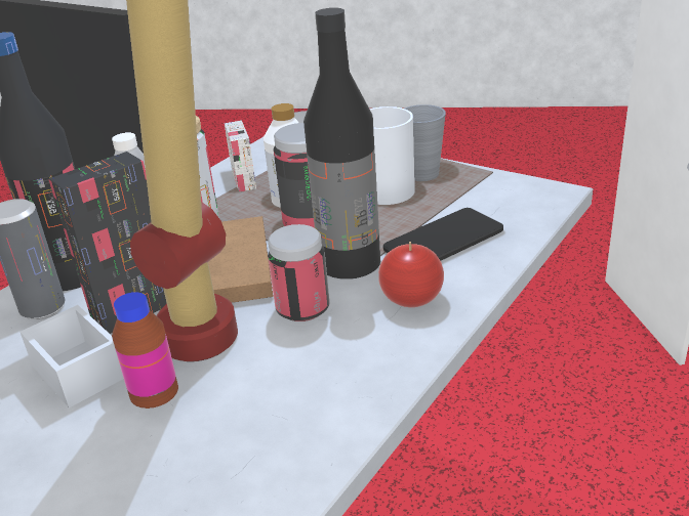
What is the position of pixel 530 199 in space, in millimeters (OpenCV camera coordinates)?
(252, -80, 1045)

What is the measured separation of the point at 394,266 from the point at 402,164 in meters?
0.25

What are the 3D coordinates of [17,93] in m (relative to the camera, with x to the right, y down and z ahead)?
(-0.353, -0.178, 0.824)

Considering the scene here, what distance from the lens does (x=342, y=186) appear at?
2.762 feet

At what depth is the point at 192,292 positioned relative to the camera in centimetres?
77.1

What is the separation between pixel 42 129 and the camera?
2.760 ft

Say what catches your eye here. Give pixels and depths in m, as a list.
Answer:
- bottle (31,149): 0.836 m
- cup (427,140): 1.068 m
- jar (298,272): 0.804 m
- phone (450,232): 0.964 m

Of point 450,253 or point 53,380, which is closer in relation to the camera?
point 53,380

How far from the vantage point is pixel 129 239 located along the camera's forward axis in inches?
32.33

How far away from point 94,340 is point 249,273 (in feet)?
0.62

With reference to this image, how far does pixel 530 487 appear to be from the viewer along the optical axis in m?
1.69

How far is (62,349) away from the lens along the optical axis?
82.0 centimetres

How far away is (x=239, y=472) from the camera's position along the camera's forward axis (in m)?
0.67

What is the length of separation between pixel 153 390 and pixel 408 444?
1.18 metres

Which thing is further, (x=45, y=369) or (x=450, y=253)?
(x=450, y=253)

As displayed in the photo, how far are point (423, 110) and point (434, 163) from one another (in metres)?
0.08

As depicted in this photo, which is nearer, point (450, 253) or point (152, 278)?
point (152, 278)

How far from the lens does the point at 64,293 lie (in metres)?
0.93
